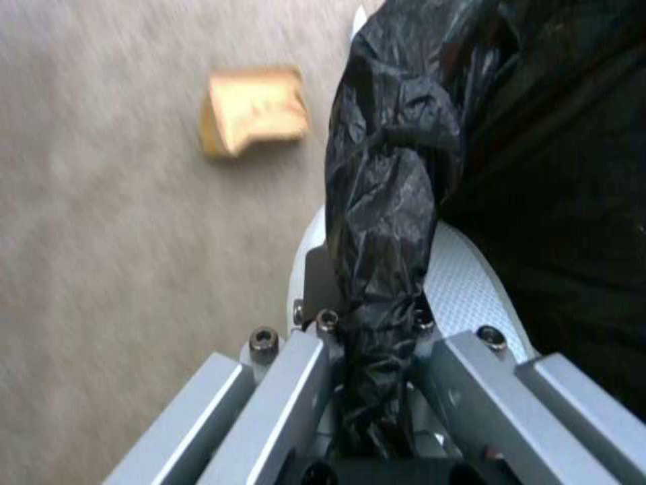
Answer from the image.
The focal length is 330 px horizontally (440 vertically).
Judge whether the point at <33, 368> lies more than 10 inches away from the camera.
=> Yep
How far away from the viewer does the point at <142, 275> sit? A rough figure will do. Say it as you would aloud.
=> Seventeen inches
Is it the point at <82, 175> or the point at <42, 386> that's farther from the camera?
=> The point at <82, 175>
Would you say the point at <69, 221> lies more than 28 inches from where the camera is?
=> Nope
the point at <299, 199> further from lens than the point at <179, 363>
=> Yep
